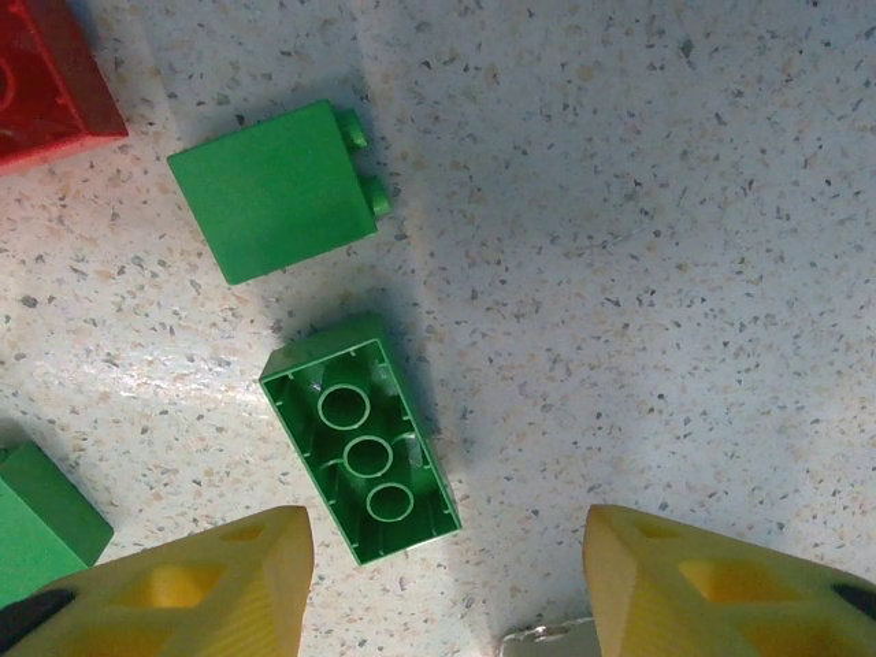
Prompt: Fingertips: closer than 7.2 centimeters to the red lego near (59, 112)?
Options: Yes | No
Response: No

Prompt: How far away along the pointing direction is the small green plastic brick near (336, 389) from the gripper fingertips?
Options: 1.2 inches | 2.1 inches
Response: 2.1 inches

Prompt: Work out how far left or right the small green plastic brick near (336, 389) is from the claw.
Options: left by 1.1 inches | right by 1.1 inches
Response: left by 1.1 inches

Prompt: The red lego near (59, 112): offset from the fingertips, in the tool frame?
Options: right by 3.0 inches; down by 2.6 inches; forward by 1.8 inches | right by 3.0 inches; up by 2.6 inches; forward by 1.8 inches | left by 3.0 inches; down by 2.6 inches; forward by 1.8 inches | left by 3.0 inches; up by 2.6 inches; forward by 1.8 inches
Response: left by 3.0 inches; up by 2.6 inches; forward by 1.8 inches

